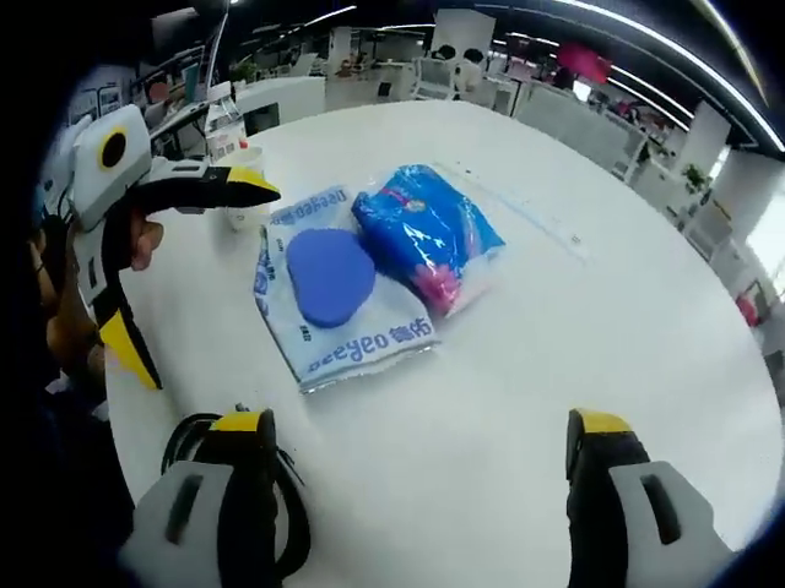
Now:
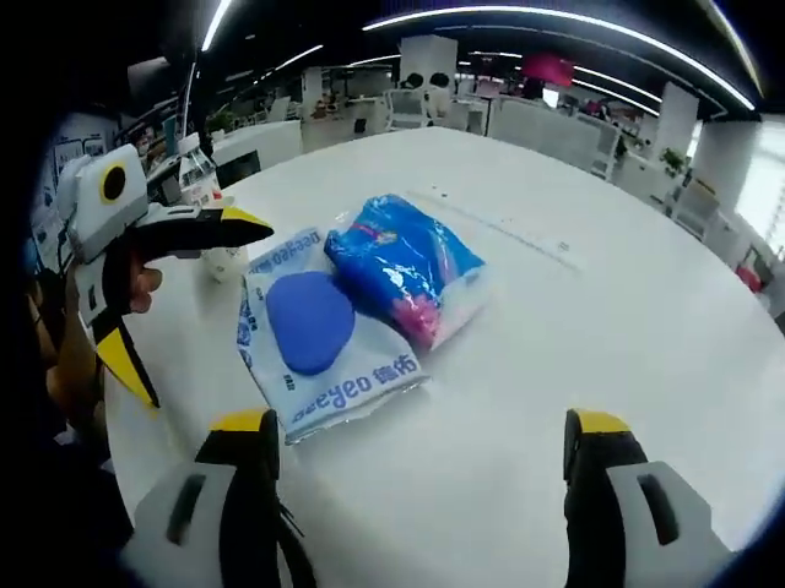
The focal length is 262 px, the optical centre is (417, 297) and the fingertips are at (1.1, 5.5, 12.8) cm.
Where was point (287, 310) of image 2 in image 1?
[308, 264]
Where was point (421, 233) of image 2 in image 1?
[450, 206]
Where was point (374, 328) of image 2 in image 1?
[394, 290]
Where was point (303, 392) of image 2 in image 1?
[320, 344]
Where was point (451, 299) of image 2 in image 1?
[473, 273]
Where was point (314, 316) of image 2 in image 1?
[335, 272]
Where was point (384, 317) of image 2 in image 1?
[405, 281]
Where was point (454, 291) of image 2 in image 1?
[476, 266]
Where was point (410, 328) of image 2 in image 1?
[429, 294]
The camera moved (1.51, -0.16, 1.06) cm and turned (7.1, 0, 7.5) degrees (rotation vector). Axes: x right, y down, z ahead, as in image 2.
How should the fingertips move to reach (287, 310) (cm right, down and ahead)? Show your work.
In image 1: (308, 264)
Lens distortion: too large to triangulate
Depth by eye: about 20.5 cm
Right of the camera: about -11.2 cm
Down from the camera: about 1.1 cm
From the fingertips = (right, down, depth) - fingertips = (-11.2, 1.1, 20.5) - (1.1, 5.5, 12.8) = (-12.3, -4.4, 7.7) cm
Between the fingers? no
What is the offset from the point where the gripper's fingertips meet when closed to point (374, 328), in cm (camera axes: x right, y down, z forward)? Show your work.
In image 1: (394, 290)
Lens distortion: small
Without the rotation = (394, 290) rotated by (-7.1, 0, -7.5) degrees = (395, 326)
Parallax in x = 395 - 374 = 21 px
Pixels from centre = 395 - 417 = -22 px
Depth = (focal length * move right - pixels from centre * move ahead) / parallax = (262 * 1.51 - (-22) * 1.06) / 21 = (395.62 - (-23.32)) / 21 = 418.94 / 21 = 19.9 cm
Right of the camera = (x - centre x) * depth / focal length = (374 - 417) * 19.9 / 262 = -3.3 cm
Down from the camera = (y - centre y) * depth / focal length = (328 - 297) * 19.9 / 262 = 2.4 cm
From the fingertips = (right, down, depth) - fingertips = (-3.3, 2.4, 19.9) - (1.1, 5.5, 12.8) = (-4.4, -3.1, 7.1) cm
Between the fingers? no
